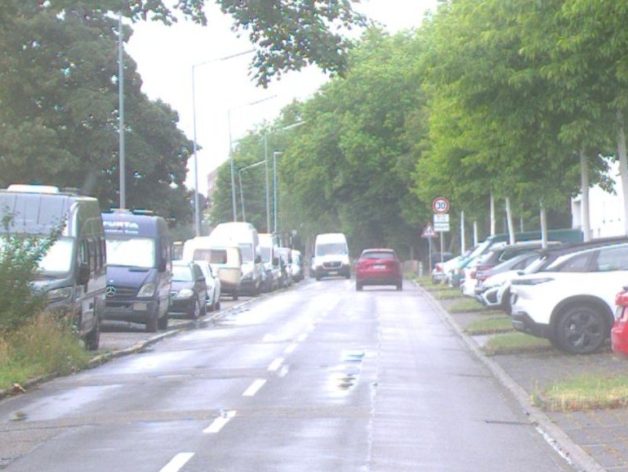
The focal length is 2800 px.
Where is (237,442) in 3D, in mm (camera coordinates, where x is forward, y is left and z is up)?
(23712, 649, -1731)

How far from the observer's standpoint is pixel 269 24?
135ft

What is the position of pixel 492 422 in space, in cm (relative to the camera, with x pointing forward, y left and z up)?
(2717, -174, -180)

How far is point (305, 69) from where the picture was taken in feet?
136

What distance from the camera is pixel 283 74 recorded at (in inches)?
1632

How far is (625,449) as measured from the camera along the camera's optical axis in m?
23.0

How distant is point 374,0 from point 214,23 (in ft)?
9.74

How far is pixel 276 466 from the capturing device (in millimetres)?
20566

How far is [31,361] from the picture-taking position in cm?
3753

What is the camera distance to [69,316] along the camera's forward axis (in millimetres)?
39781

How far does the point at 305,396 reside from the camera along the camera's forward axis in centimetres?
3118

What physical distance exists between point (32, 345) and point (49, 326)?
0.83 metres

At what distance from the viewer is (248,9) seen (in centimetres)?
3930

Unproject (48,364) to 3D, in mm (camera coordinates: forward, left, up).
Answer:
(37835, 3577, -1715)
